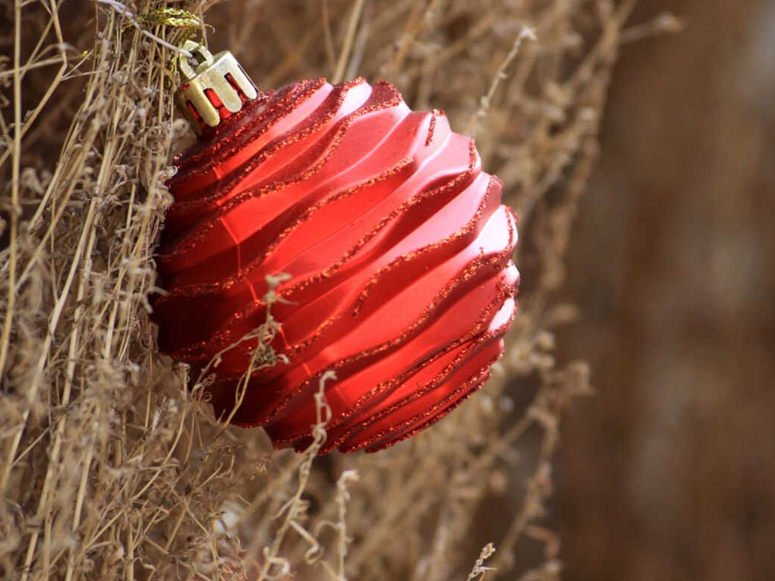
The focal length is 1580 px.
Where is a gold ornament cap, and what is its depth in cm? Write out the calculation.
Location: (211, 86)
Edges: (201, 44), (219, 122)
Size in pixels = sqrt((219 - 201)**2 + (122 - 44)**2) = 80 px
Physical size ~ 1.6 cm
Distance from the camera = focal length * physical size / size in pixels = 1580 * 1.6 / 80 = 31.6 cm
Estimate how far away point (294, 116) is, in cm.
31.1
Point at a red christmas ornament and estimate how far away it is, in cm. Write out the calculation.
Location: (333, 256)
Edges: (190, 43), (441, 414)
Size in pixels = sqrt((441 - 190)**2 + (414 - 43)**2) = 448 px
Physical size ~ 8.8 cm
Distance from the camera = focal length * physical size / size in pixels = 1580 * 8.8 / 448 = 31.0 cm
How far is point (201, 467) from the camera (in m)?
0.34
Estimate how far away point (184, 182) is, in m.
0.32
